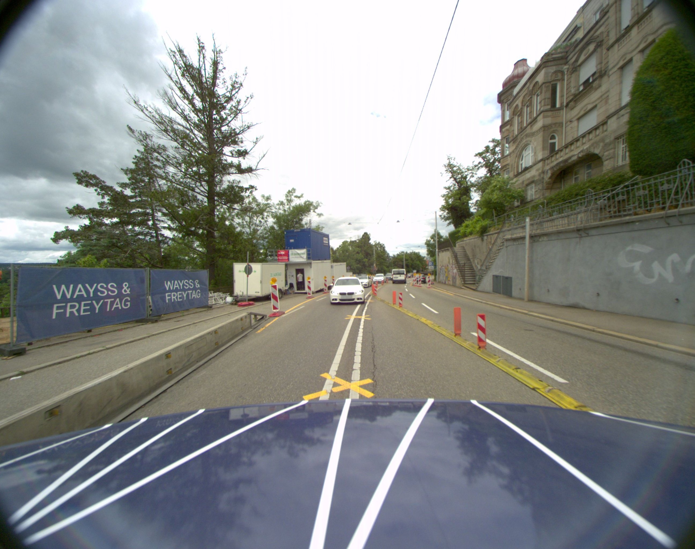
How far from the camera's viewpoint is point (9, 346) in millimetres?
5958

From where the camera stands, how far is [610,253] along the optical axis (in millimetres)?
7518

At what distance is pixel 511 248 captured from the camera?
12.9 metres

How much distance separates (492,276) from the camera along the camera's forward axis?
1550 cm

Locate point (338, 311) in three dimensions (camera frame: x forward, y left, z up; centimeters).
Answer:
(1145, 48, -159)

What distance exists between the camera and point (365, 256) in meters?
67.9

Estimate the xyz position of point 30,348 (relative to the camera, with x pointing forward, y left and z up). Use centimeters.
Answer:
(583, 759, -169)

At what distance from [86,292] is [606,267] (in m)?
15.5

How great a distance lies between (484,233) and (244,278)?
60.4 ft

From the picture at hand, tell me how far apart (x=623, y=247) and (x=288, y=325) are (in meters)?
10.5

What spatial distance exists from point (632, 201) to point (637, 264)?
2.66 meters

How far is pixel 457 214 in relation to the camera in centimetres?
3803

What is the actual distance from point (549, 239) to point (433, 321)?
20.7 feet

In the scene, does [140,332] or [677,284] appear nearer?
[677,284]

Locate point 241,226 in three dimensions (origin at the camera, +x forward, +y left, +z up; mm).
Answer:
(20025, 8825, 4180)

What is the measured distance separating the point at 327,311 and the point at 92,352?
297 inches

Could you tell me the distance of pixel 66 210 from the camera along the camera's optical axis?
13210mm

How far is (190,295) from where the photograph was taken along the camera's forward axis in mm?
11087

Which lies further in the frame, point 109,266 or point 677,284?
point 109,266

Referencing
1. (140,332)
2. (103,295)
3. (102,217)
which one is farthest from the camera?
(102,217)

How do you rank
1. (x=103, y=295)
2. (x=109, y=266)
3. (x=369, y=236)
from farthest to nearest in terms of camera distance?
(x=369, y=236) → (x=109, y=266) → (x=103, y=295)

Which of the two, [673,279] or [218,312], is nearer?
[673,279]

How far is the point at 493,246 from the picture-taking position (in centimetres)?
1839
